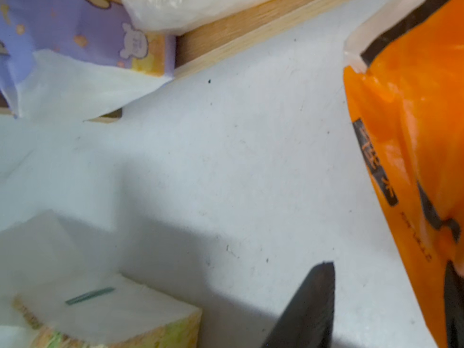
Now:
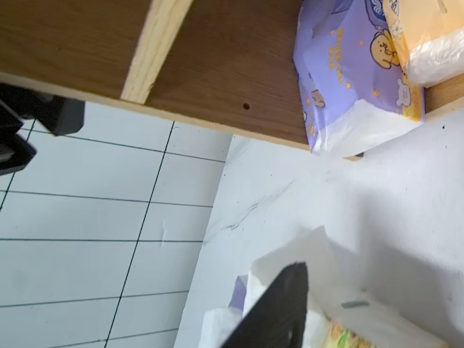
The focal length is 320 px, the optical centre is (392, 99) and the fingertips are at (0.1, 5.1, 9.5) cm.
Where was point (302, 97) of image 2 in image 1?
out of view
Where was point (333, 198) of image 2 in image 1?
[84, 169]
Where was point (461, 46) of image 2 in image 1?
out of view
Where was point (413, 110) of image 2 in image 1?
[151, 64]
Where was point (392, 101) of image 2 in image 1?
[112, 52]
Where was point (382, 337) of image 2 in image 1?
[105, 329]
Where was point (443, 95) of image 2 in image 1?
[197, 45]
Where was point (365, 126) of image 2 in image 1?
[84, 84]
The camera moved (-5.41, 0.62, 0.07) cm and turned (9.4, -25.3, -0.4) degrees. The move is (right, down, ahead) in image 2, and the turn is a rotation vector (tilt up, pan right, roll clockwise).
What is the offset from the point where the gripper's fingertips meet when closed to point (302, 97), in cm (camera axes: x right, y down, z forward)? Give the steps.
In image 1: out of view, so can't triangulate
Depth ~ 26.1 cm
Right of the camera = (x - centre x) * depth / focal length = (302 - 392) * 26.1 / 320 = -7.3 cm
Down from the camera = (y - centre y) * depth / focal length = (97 - 99) * 26.1 / 320 = -0.2 cm
Offset = (right, down, depth) - fingertips = (-7.3, -0.2, 26.1) - (0.1, 5.1, 9.5) = (-7.4, -5.3, 16.6) cm
Would the fingertips close on that exact spot? no
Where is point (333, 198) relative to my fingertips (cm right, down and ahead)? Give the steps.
In image 1: (84, 169)
Lens distortion: small
With the camera's turn undone = (84, 169) rotated by (-9.4, 25.3, 0.4) degrees = (277, 201)
Disparity in x = 277 - 333 = -56 px
Pixels from centre = 277 - 392 = -115 px
Depth = (focal length * move right - pixels from centre * move ahead) / disparity = (320 * (-5.41) - (-115) * 0.07) / (-56) = (-1731.2 - (-8.05)) / (-56) = -1723.15 / (-56) = 30.8 cm
Right of the camera ~ -5.6 cm
Down from the camera ~ 8.9 cm
Offset = (right, down, depth) - fingertips = (-5.6, 8.9, 30.8) - (0.1, 5.1, 9.5) = (-5.7, 3.8, 21.3) cm
Would the fingertips close on that exact spot? no
